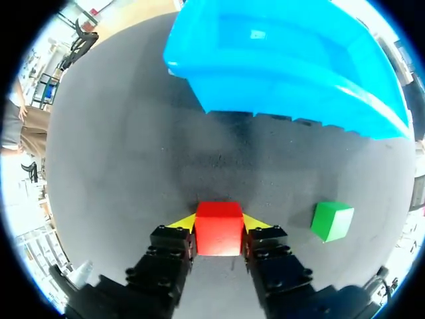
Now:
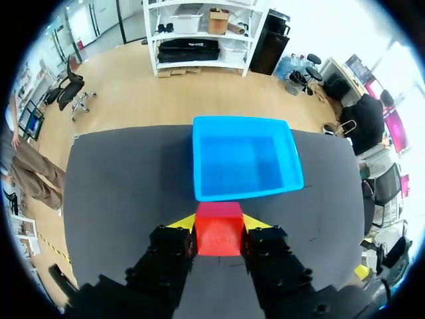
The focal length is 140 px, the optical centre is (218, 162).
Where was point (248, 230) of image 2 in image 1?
on the gripper
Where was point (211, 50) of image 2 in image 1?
out of view
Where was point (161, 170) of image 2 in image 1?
[139, 63]
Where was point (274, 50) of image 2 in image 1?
out of view
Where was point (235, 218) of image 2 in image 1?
on the gripper
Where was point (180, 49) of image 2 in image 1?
out of view
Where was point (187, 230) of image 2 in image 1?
on the gripper
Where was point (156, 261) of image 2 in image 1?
on the gripper
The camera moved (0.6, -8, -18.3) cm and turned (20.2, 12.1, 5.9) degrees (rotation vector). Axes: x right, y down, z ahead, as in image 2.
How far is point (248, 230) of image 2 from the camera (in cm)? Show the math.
Same point in image 1: it moves with the camera, so can't triangulate
Depth ≈ 8.4 cm
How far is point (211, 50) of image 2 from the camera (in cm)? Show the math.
Same point in image 1: out of view, so can't triangulate
Depth ≈ 120.3 cm
